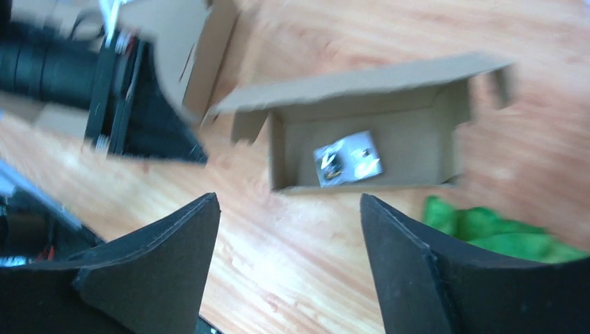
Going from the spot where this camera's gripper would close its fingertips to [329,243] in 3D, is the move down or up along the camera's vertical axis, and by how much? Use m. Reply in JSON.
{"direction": "down", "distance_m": 0.069}

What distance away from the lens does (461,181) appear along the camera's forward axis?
0.308 metres

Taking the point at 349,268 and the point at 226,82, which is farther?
the point at 226,82

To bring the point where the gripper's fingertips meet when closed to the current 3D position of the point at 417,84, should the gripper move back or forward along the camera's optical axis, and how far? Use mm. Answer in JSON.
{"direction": "forward", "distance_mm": 25}

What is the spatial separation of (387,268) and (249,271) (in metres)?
0.269

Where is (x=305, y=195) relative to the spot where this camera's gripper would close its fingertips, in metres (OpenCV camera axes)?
(0.021, 0.017, 0.202)

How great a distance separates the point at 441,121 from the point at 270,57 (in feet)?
0.758

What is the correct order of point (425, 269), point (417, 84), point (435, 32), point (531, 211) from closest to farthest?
point (425, 269) < point (417, 84) < point (531, 211) < point (435, 32)

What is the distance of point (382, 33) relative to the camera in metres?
0.366

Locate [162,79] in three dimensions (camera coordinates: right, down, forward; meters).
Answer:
(-0.196, -0.130, 0.449)

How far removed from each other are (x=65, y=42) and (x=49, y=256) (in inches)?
13.90

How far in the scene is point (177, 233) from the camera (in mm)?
96

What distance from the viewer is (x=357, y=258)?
0.320 metres

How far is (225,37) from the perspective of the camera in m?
0.407

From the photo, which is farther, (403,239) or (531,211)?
(531,211)

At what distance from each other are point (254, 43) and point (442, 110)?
0.860 ft

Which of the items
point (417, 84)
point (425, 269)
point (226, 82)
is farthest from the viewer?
point (226, 82)

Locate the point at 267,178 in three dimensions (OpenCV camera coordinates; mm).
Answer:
(-30, 16, 369)

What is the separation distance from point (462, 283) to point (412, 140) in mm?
290

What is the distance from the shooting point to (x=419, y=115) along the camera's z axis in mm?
333

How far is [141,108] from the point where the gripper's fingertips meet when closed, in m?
0.164

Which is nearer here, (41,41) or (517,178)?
(41,41)

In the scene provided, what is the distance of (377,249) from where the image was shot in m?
0.124

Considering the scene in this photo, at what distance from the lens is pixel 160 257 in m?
0.084

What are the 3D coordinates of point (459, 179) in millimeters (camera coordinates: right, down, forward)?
(172, 15, 305)

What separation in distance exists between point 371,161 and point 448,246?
25.7 cm

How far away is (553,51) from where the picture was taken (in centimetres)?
30.8
